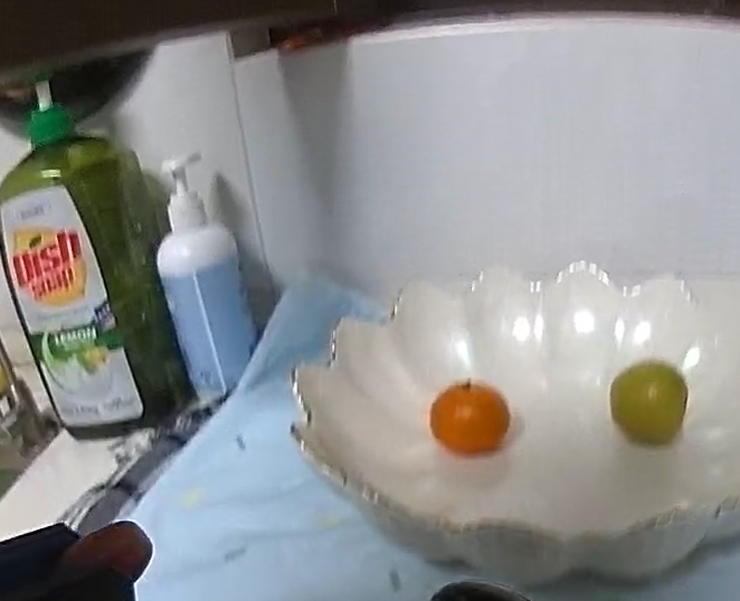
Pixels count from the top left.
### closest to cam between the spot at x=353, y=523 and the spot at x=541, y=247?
The spot at x=353, y=523 sits closer.

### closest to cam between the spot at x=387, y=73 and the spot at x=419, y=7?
The spot at x=387, y=73 sits closer.

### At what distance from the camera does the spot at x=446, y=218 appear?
The camera is 499 mm from the spot at x=446, y=218.

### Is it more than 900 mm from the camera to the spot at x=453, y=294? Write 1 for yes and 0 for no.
0

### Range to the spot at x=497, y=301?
That's 477 mm.

